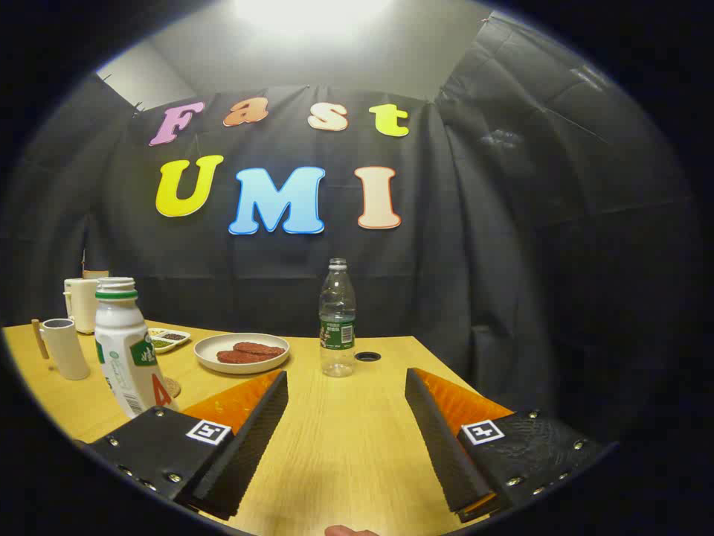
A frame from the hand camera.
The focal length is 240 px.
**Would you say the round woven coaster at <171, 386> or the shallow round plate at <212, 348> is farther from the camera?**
the shallow round plate

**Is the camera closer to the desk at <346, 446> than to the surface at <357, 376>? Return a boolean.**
true

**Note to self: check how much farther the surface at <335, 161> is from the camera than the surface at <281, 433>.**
roughly 66.9 cm

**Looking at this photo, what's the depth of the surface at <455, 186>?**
roughly 82.0 cm

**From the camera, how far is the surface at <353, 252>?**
roughly 84.0 cm

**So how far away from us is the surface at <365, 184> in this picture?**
roughly 86.1 cm

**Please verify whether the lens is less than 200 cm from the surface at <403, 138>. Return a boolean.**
true

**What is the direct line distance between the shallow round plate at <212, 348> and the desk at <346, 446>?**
roughly 40.1 cm

